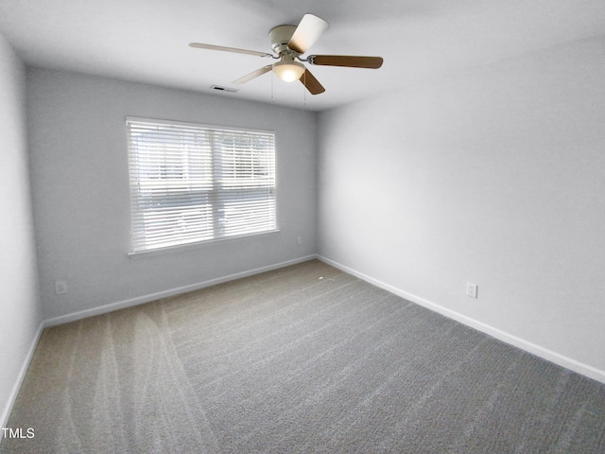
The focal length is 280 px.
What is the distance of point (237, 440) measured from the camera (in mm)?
1516

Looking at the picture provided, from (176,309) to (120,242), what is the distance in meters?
0.89

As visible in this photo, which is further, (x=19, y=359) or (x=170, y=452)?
(x=19, y=359)

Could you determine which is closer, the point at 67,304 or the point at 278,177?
the point at 67,304

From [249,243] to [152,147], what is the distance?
1.63 meters

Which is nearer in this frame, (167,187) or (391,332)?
(391,332)

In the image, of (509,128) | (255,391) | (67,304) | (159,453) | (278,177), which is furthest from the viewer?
(278,177)

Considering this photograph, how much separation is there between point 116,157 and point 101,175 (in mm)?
224

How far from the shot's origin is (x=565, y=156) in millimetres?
1989

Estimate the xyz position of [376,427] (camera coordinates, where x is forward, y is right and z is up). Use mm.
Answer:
(1587, 418, -1133)

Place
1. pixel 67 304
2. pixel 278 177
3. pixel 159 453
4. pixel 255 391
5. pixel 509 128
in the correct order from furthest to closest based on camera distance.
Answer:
pixel 278 177, pixel 67 304, pixel 509 128, pixel 255 391, pixel 159 453

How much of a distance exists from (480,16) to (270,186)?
9.30 feet

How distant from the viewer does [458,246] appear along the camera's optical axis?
2.71m

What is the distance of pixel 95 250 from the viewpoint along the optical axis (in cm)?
276

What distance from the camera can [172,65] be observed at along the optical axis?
238 centimetres

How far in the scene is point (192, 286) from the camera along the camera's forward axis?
11.2 feet

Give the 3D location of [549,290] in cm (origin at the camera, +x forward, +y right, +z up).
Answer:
(214, 188, -48)

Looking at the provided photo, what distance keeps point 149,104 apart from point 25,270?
1.85 metres

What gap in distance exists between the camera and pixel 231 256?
3.72 metres

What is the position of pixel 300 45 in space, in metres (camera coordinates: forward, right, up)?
(1.63, -0.01, 1.05)

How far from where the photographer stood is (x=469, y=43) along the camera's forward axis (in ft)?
6.49

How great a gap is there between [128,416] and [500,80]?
3.53 m

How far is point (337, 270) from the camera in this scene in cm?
411
